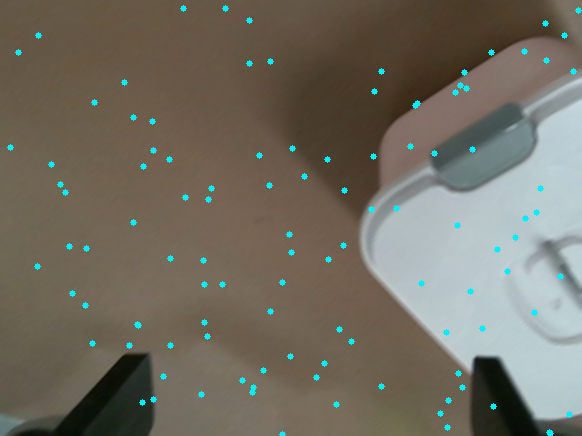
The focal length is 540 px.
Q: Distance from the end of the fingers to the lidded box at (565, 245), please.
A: 27.9 cm
